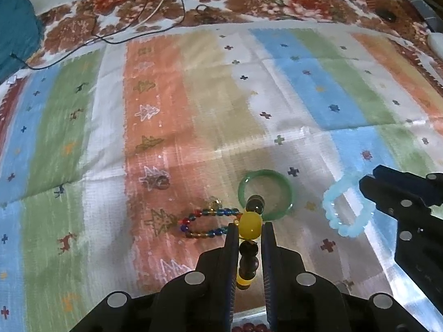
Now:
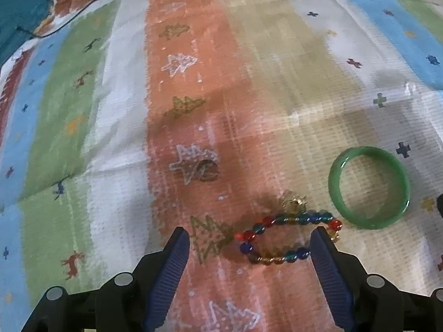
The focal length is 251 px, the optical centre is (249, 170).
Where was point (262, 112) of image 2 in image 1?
[198, 148]
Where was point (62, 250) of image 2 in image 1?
[59, 233]
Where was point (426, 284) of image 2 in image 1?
[311, 259]
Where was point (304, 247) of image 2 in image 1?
[220, 228]
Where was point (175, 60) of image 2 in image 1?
[144, 109]
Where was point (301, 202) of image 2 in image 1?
[218, 202]
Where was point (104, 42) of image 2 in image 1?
[91, 87]
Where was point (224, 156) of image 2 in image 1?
[173, 175]
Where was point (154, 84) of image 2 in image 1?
[129, 125]
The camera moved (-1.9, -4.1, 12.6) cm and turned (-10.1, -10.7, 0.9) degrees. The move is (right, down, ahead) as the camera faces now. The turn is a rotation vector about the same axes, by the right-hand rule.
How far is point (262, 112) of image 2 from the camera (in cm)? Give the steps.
In image 1: (198, 148)
Lens distortion: small
Corrected for the turn = (198, 148) rotated by (10.1, 10.7, -0.9) degrees = (244, 104)
Parallax in x = 244 - 262 = -18 px
Pixels from centre = 244 - 249 = -5 px
Depth = (focal length * move right - pixels from centre * move ahead) / parallax = (251 * (-1.9) - (-5) * 12.6) / (-18) = (-476.9 - (-63)) / (-18) = -413.9 / (-18) = 23.0 cm
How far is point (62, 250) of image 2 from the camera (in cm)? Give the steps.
In image 1: (59, 233)
Lens distortion: too large to triangulate
Estimated depth: about 18.2 cm
